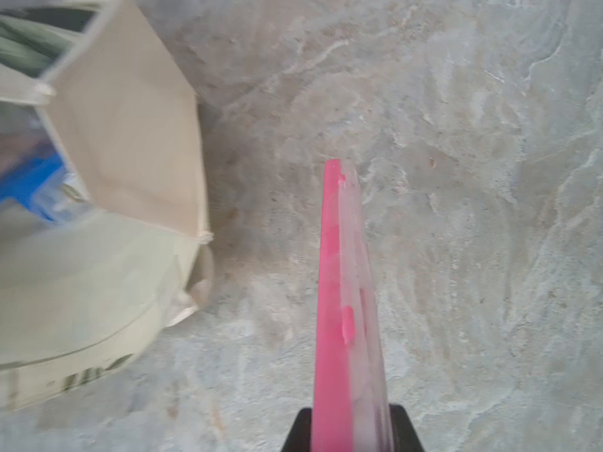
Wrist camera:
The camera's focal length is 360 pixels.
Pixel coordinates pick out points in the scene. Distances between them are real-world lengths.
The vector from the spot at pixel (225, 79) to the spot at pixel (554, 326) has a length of 0.431m.
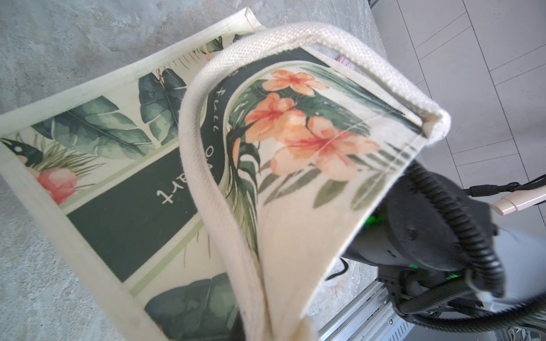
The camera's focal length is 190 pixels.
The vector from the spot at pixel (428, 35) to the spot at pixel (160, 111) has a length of 0.828m.
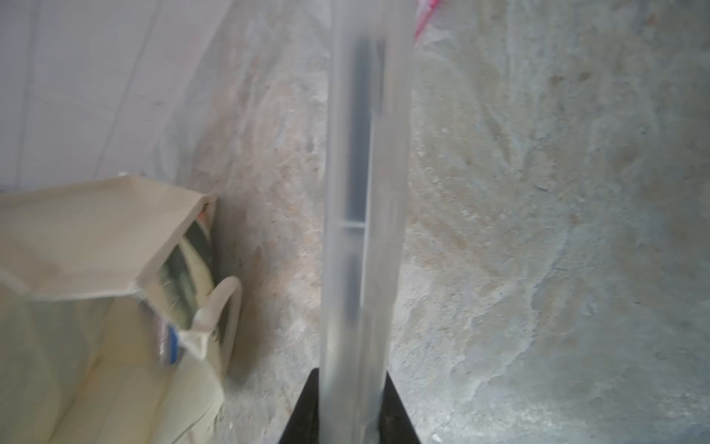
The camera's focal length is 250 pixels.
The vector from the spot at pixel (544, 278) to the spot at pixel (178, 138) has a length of 0.593m.
